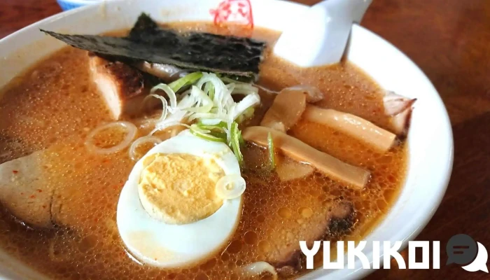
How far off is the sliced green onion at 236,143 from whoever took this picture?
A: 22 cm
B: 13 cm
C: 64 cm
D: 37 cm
A: 22 cm
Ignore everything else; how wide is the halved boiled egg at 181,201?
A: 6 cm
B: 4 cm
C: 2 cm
B: 4 cm
